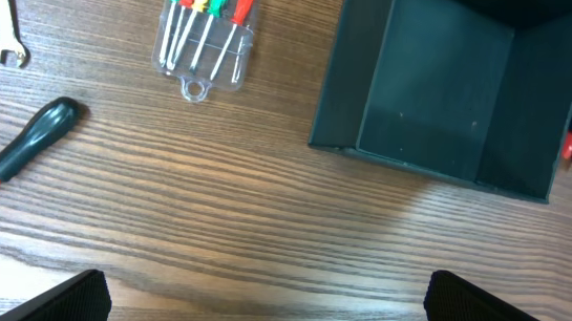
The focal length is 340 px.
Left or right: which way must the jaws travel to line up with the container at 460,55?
right
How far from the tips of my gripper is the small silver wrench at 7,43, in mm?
266mm
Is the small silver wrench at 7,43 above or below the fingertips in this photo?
above
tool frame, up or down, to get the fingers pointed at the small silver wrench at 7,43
up
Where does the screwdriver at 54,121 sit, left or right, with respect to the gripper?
left
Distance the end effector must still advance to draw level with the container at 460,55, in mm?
288mm
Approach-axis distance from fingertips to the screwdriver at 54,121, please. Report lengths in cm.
15.9cm
